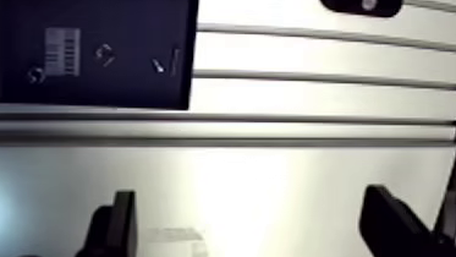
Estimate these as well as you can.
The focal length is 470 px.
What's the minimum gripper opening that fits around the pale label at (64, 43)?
3.8 cm.

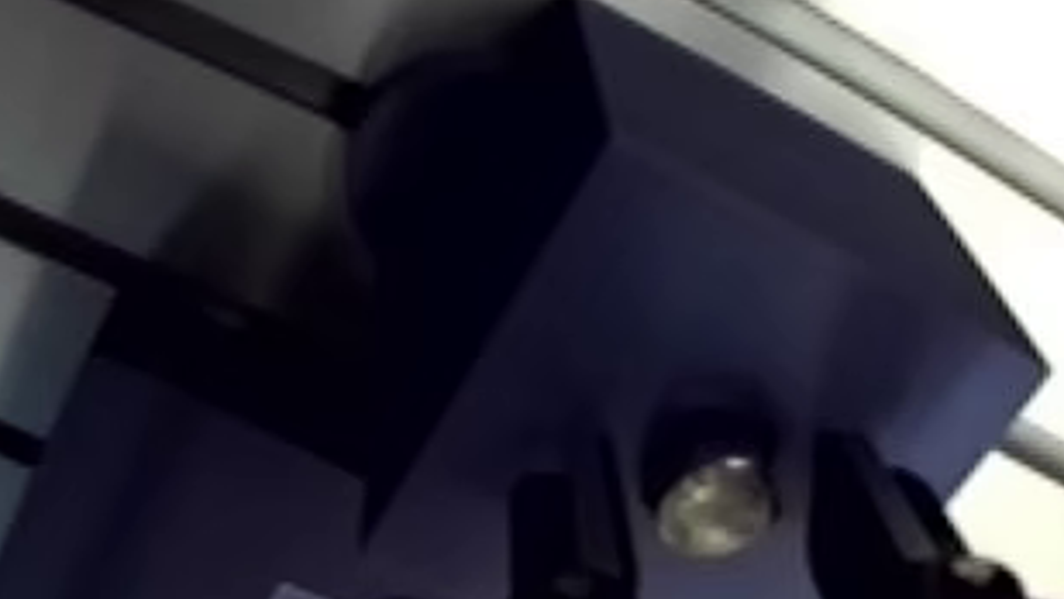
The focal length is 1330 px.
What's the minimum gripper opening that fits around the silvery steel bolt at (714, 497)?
1.6 cm.

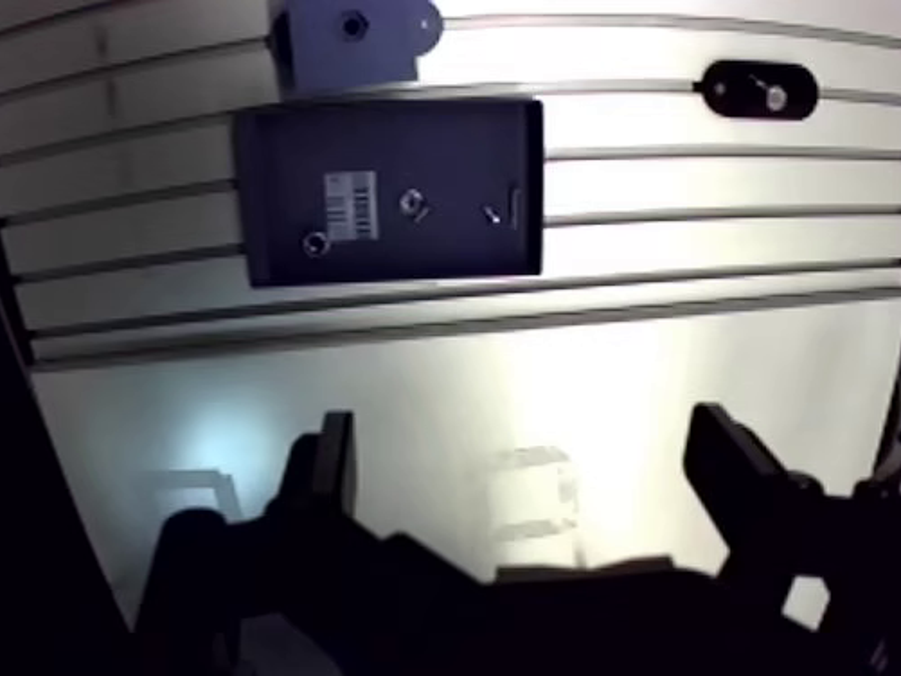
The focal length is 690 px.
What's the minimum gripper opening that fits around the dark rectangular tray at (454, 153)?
12.9 cm.

